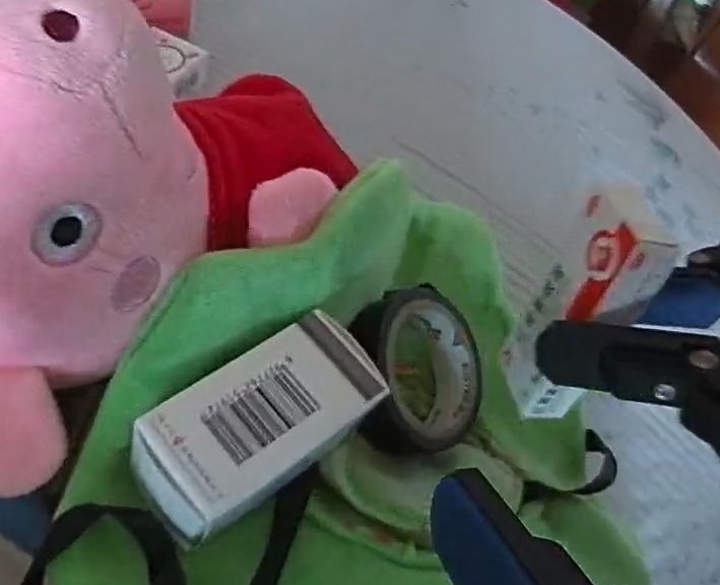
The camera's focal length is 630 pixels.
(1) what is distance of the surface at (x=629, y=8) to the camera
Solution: about 1.146 m
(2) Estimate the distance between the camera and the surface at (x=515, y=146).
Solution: about 0.398 m
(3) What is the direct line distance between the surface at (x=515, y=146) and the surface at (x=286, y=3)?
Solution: about 0.188 m
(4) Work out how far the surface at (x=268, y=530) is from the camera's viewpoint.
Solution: about 0.154 m
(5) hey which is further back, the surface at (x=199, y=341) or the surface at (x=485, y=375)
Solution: the surface at (x=485, y=375)
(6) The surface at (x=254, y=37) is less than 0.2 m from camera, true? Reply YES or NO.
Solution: NO
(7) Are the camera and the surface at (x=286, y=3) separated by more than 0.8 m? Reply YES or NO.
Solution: NO
